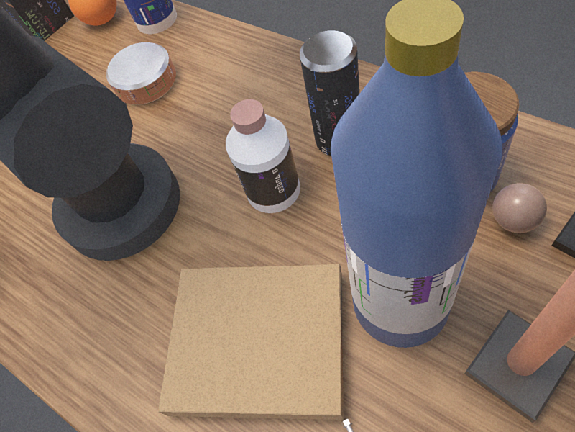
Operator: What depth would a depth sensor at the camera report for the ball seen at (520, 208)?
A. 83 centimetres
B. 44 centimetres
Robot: B
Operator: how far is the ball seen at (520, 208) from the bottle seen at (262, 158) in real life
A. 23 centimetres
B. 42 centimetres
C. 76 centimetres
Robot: A
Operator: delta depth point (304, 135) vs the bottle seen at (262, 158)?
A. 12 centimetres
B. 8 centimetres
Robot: A
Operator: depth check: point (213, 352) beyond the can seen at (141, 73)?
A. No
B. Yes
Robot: A
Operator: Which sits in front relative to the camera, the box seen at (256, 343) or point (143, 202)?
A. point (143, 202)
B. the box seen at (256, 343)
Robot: B
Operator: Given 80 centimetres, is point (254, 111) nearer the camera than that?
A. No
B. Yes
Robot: B
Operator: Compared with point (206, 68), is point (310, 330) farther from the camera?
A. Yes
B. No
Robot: B
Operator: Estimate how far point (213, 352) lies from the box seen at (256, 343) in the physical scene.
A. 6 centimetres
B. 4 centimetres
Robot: B
